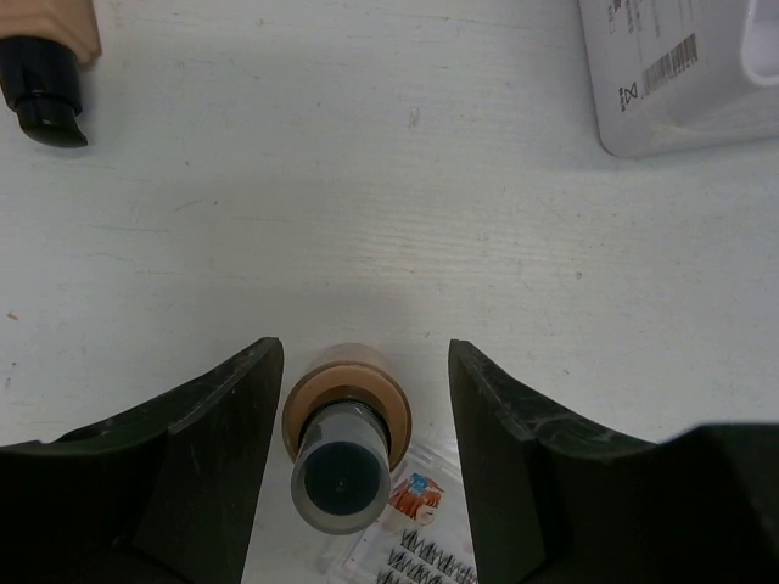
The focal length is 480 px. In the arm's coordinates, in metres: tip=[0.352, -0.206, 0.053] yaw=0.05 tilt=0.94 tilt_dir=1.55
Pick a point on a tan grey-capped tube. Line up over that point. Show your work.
Tan grey-capped tube: pixel (347, 420)
Going straight down, the gripper lands at: (359, 345)
Gap right in the image: about -0.006 m
Gap up in the image: about -0.013 m
Image right, in the arm's axes = (cos(yaw), sin(yaw)) = (cos(0.05), sin(0.05)) = (0.999, 0.050)
Image up, in the arm's axes = (-sin(yaw), cos(yaw)) = (-0.050, 0.999)
Move = gap right * image right + gap up * image up = -0.006 * (0.999, 0.050) + (-0.013) * (-0.050, 0.999) = (-0.005, -0.013) m
New position = tip + move = (0.352, -0.206) + (-0.005, -0.013) = (0.347, -0.219) m
Distance to move = sqrt((-0.005)^2 + (-0.013)^2) = 0.014 m
Lined up to begin with (within 0.02 m)? 0.014 < 0.02, so yes
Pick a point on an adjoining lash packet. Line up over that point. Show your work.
Adjoining lash packet: pixel (420, 535)
Going straight down, the gripper lands at: (359, 345)
Gap right in the image: about 0.023 m
Gap up in the image: about -0.072 m
Image right, in the arm's axes = (cos(yaw), sin(yaw)) = (cos(0.05), sin(0.05)) = (0.999, 0.050)
Image up, in the arm's axes = (-sin(yaw), cos(yaw)) = (-0.050, 0.999)
Move = gap right * image right + gap up * image up = 0.023 * (0.999, 0.050) + (-0.072) * (-0.050, 0.999) = (0.027, -0.071) m
New position = tip + move = (0.352, -0.206) + (0.027, -0.071) = (0.379, -0.277) m
Distance to move = sqrt(0.027^2 + (-0.071)^2) = 0.076 m
Lined up to begin with (within 0.02 m)? 0.076 >= 0.02, so no
